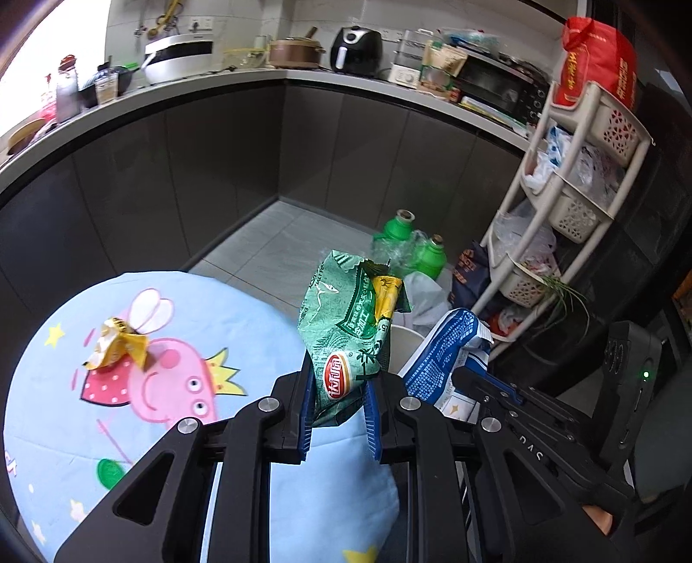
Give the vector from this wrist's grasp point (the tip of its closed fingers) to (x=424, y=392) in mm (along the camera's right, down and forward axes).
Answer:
(66, 43, 56)

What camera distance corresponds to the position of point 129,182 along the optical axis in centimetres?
57.7

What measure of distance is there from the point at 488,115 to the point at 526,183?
516 millimetres

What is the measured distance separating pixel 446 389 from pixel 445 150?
1066 millimetres

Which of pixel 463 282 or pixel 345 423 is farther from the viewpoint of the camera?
pixel 463 282

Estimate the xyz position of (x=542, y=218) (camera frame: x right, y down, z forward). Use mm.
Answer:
(517, -186, 515)

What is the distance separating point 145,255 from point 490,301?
123.6cm

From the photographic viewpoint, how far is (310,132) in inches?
44.81

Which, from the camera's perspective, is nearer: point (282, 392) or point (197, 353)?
point (282, 392)

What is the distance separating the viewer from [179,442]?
0.176 ft

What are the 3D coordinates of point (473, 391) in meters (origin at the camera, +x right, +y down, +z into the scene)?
(0.097, 0.073, 0.166)

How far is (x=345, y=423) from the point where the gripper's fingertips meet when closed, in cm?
15.4

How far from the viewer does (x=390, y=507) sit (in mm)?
201

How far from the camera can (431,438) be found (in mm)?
61

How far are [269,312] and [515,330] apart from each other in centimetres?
86.8

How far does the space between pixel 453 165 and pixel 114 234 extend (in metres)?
1.30

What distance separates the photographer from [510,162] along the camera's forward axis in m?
0.84

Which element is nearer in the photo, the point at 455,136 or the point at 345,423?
the point at 345,423

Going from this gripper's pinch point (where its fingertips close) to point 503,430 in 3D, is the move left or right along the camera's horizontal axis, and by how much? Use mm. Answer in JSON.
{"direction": "right", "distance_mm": 48}

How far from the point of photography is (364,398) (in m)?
0.10

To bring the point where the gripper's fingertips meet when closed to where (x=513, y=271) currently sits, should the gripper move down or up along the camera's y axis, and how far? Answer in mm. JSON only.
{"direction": "up", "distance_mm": 92}

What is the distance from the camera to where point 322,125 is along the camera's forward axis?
3.574 ft

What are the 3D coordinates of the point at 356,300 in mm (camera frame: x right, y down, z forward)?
(7, 4, 111)

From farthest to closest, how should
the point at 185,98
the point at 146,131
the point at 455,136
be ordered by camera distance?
the point at 455,136
the point at 185,98
the point at 146,131

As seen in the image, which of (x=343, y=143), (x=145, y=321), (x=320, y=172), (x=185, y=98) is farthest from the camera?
(x=320, y=172)

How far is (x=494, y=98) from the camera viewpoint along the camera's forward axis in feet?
2.88

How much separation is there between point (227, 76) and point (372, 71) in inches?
31.09
